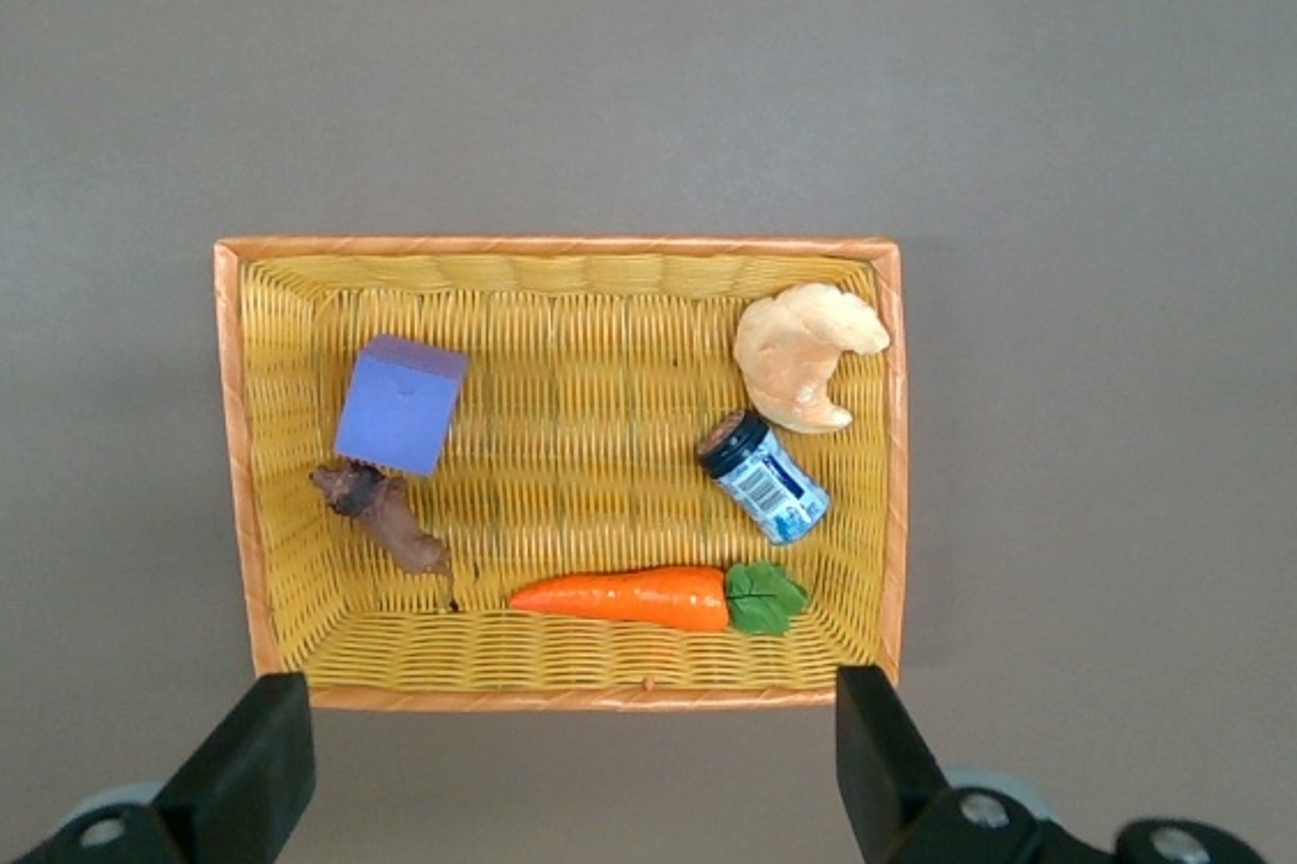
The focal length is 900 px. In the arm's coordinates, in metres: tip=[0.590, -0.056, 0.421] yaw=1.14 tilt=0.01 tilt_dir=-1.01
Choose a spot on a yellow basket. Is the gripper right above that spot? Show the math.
Yellow basket: pixel (597, 339)
Spot straight below the gripper: (616, 369)
Error right in the image ~ -0.012 m
Error up in the image ~ 0.020 m
Image right, in the arm's axes = (cos(yaw), sin(yaw)) = (cos(1.14), sin(1.14)) = (0.418, 0.909)
Image up, in the arm's axes = (-sin(yaw), cos(yaw)) = (-0.909, 0.418)
Move = error right * image right + error up * image up = -0.012 * (0.418, 0.909) + 0.020 * (-0.909, 0.418) = (-0.023, -0.003) m
Goal = tip + move = (0.590, -0.056) + (-0.023, -0.003) = (0.567, -0.059) m
Length of the move = sqrt((-0.023)**2 + (-0.003)**2) = 0.023 m
Lined up (within 0.02 m)? 0.023 >= 0.02, so no
